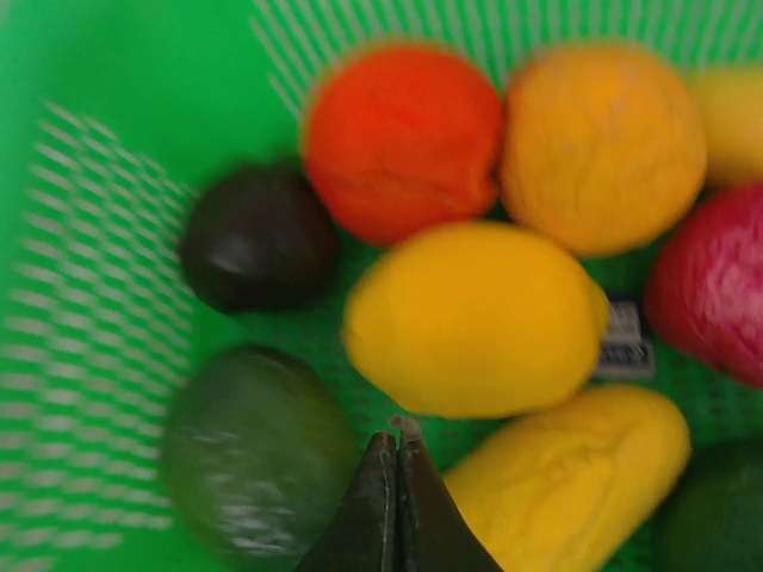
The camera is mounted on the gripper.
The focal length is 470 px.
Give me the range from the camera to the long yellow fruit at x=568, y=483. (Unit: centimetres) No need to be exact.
It's about 14 cm away.
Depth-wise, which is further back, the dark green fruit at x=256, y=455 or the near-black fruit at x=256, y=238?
The near-black fruit is farther.
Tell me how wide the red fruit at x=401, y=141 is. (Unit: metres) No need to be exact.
That'd be about 0.07 m.
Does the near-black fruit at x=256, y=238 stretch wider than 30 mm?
yes
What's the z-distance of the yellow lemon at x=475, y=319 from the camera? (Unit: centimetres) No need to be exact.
It's about 14 cm away.
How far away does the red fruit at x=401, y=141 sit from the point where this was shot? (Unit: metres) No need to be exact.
Its depth is about 0.15 m.
